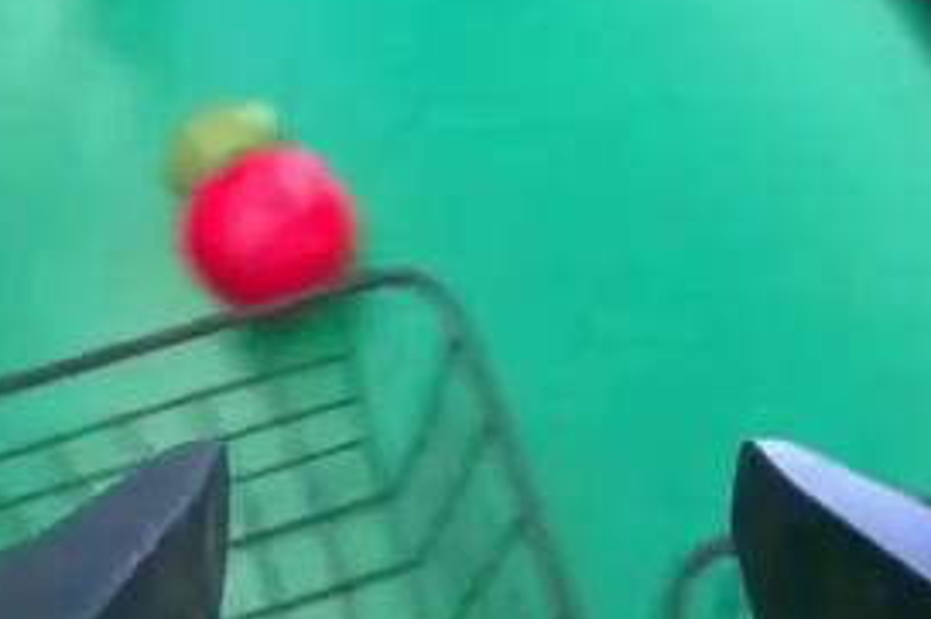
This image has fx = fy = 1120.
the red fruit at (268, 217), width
The breadth of the red fruit at (268, 217) is about 2.5 inches.

